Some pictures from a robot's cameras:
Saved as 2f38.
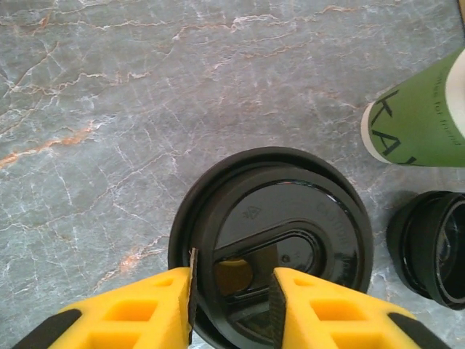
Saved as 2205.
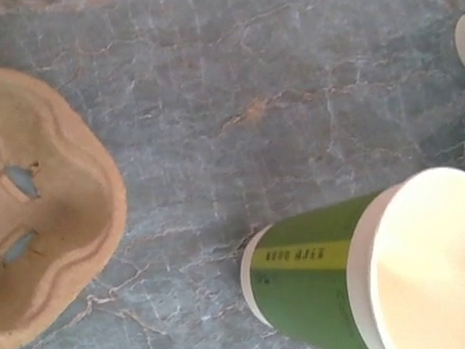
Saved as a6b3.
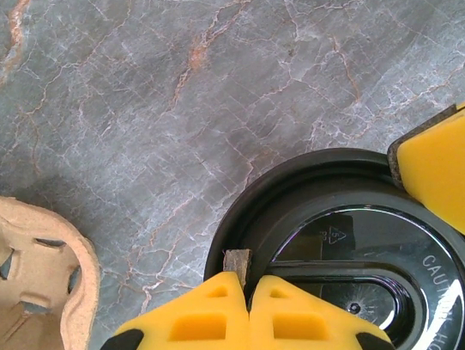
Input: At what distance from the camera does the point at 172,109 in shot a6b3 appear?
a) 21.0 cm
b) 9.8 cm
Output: a) 21.0 cm
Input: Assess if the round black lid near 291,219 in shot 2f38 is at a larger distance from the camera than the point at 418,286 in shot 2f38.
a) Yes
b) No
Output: b) No
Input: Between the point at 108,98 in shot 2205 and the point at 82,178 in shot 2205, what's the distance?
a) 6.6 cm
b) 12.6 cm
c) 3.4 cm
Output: a) 6.6 cm
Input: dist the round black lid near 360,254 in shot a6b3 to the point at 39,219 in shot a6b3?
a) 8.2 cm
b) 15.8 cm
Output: b) 15.8 cm
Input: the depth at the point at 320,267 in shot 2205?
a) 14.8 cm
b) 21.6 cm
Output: b) 21.6 cm
